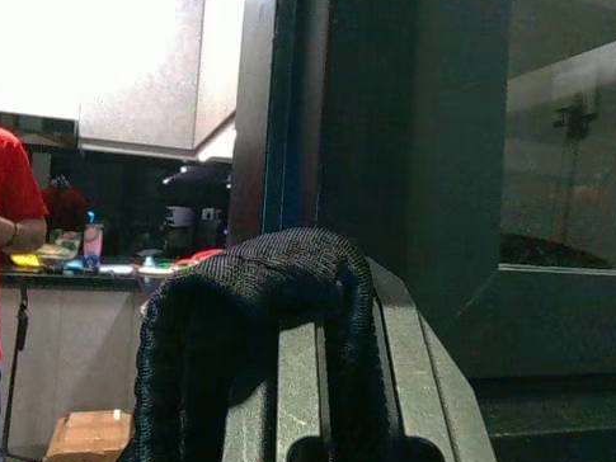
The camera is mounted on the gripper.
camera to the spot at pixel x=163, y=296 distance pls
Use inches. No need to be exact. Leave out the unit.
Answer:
3
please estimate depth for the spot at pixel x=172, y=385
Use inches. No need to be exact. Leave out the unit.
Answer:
3
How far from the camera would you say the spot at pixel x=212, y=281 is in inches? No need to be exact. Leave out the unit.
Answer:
3
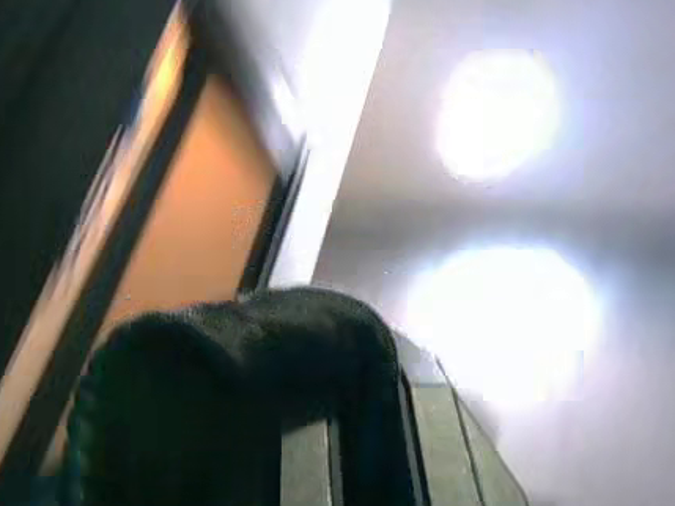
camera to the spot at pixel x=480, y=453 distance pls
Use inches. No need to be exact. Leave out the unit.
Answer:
3
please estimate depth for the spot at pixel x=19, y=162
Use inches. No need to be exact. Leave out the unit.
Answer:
31
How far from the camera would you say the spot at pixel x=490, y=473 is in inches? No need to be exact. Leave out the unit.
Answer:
3
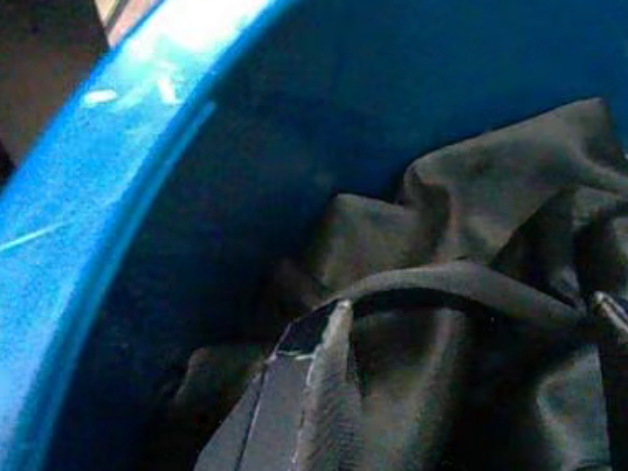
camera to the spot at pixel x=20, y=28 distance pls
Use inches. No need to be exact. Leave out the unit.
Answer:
11
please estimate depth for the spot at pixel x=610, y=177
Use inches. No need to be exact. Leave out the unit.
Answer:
7
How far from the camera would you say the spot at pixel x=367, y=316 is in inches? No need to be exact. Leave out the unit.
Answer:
5
